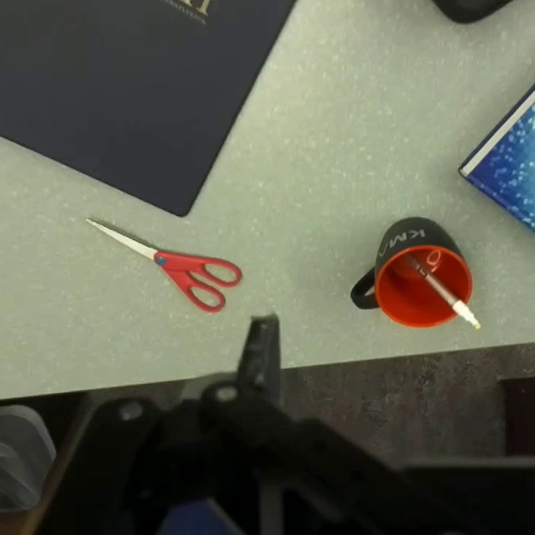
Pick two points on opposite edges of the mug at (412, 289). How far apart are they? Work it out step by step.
True size ~ 9.7 cm
Opposite edges: (394, 321), (446, 232)
Apparent size = sqrt((446 - 394)**2 + (321 - 232)**2) = 103 px
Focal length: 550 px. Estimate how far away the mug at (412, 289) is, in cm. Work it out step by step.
Depth = focal length * true size / apparent size = 550 * 9.7 / 103 = 51.8 cm
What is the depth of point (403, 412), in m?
1.688
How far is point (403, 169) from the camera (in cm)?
53.7
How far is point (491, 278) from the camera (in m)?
0.590
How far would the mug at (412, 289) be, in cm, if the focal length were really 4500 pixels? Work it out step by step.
Depth = focal length * true size / apparent size = 4500 * 9.7 / 103 = 423.8 cm
